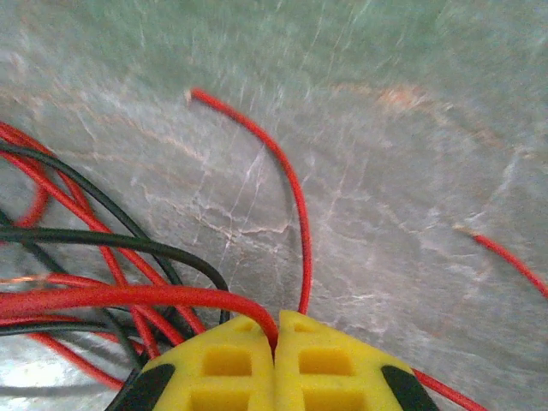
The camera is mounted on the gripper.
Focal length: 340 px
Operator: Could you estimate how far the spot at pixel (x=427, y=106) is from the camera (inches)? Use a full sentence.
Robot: The scene depth at the spot at pixel (x=427, y=106) is 5.7 inches.
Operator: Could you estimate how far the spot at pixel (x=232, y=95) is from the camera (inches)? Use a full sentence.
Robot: The scene depth at the spot at pixel (x=232, y=95) is 5.2 inches.
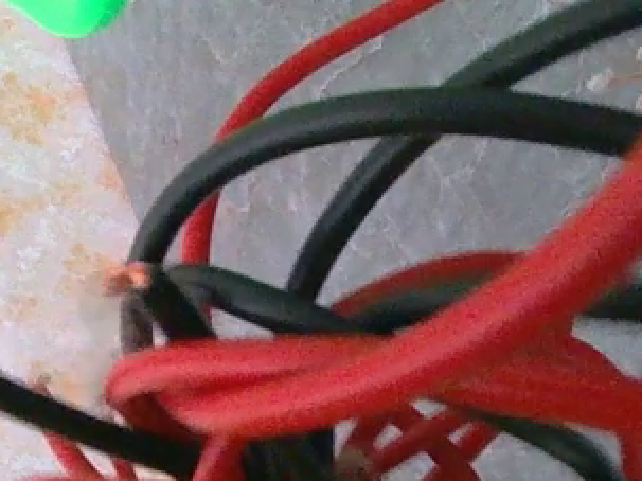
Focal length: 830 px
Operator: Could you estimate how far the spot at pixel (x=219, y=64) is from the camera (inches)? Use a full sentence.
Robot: The scene depth at the spot at pixel (x=219, y=64) is 14.4 inches.
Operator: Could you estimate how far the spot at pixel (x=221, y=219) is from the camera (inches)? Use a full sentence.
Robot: The scene depth at the spot at pixel (x=221, y=219) is 16.9 inches.
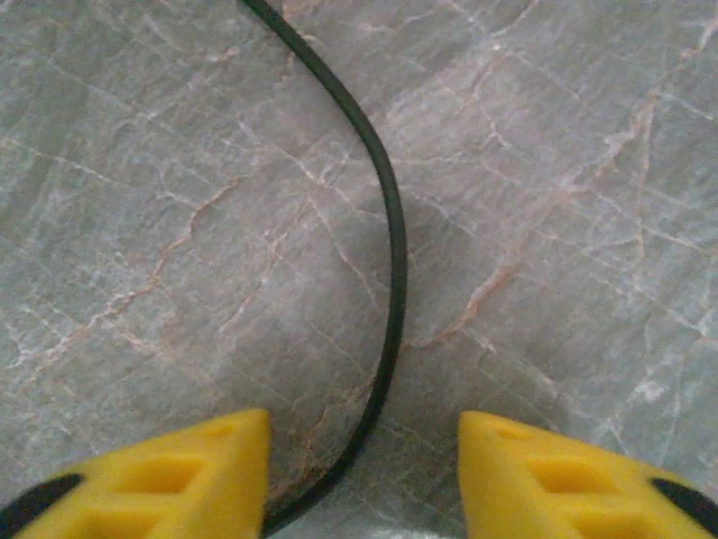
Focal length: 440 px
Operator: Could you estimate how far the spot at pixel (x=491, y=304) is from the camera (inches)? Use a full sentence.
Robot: The scene depth at the spot at pixel (x=491, y=304) is 3.6 inches.
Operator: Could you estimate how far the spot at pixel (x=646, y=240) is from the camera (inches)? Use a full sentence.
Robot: The scene depth at the spot at pixel (x=646, y=240) is 3.5 inches.
